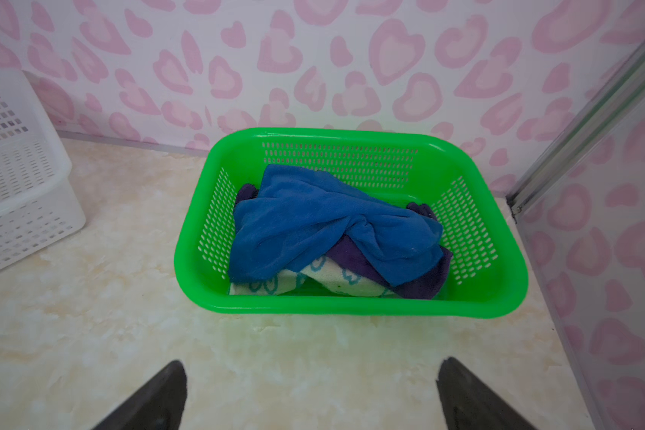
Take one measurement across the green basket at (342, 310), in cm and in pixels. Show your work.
Physical size: about 37.7 cm
Edges: (185, 219), (507, 225)
Apparent size = sqrt((507 - 185)^2 + (225 - 219)^2) = 322 px
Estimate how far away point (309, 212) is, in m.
0.314
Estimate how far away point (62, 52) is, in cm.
41.8
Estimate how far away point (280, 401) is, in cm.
27.9
